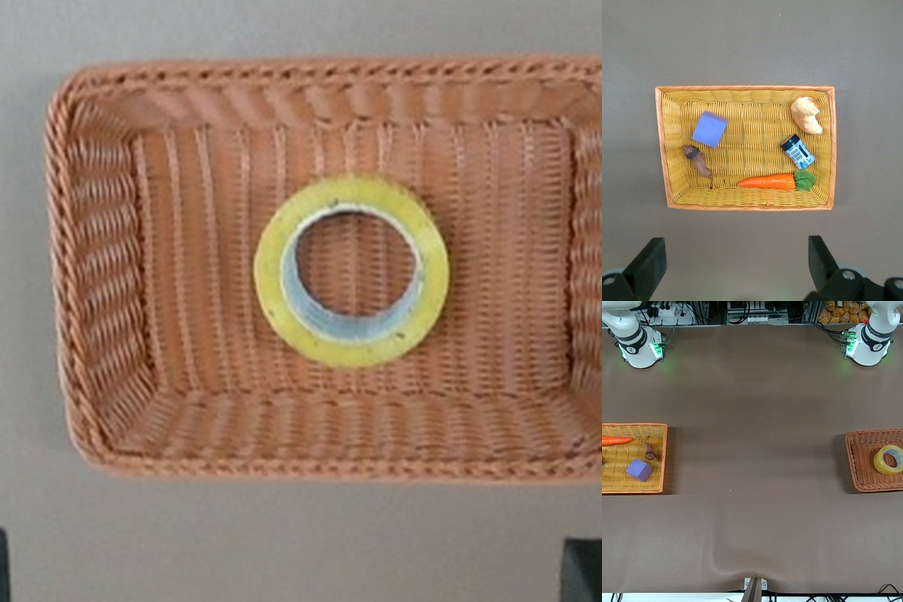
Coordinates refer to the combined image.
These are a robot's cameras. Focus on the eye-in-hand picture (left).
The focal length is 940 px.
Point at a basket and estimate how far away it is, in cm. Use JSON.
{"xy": [351, 81], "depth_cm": 53.0}
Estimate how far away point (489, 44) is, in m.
0.576
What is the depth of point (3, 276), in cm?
61.6
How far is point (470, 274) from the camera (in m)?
0.596
